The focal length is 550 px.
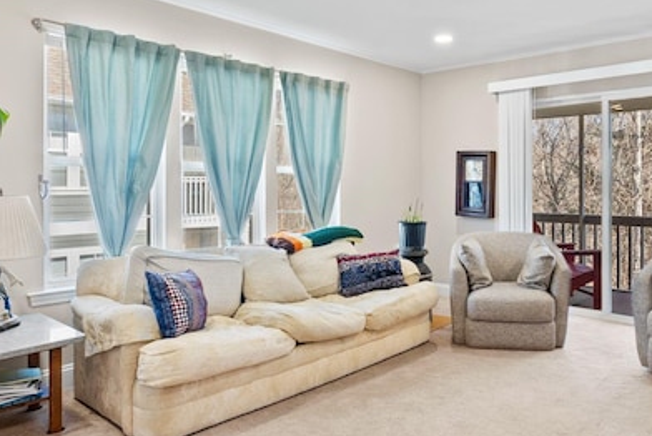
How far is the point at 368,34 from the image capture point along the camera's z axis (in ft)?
14.9

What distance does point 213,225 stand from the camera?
4.21 meters

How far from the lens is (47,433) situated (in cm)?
287

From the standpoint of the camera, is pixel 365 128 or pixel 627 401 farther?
pixel 365 128

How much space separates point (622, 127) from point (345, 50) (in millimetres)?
2648

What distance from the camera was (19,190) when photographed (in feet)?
10.8

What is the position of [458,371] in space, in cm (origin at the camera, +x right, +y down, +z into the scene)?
(86, 99, 356)

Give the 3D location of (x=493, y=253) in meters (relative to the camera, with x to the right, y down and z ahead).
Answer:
(1.39, 0.29, 4.48)

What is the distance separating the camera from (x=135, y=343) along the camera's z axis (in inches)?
109

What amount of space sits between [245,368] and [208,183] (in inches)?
64.2

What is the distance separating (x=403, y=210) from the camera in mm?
5805

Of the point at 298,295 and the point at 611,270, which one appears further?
the point at 611,270

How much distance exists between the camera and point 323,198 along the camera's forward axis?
481cm

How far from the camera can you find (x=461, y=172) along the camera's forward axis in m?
5.61

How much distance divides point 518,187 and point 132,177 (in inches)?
135

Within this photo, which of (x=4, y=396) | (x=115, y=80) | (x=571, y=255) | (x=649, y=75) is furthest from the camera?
(x=571, y=255)

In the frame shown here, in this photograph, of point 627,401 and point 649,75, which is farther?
point 649,75

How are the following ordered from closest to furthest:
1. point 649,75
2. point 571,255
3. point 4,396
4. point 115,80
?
point 4,396 < point 115,80 < point 649,75 < point 571,255

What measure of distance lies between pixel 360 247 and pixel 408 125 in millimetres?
1480

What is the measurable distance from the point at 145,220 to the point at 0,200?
1.11 meters

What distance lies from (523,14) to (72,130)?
10.5 ft

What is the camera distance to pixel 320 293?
3979 millimetres

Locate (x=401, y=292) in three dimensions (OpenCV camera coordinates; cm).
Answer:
(56, 53, 400)
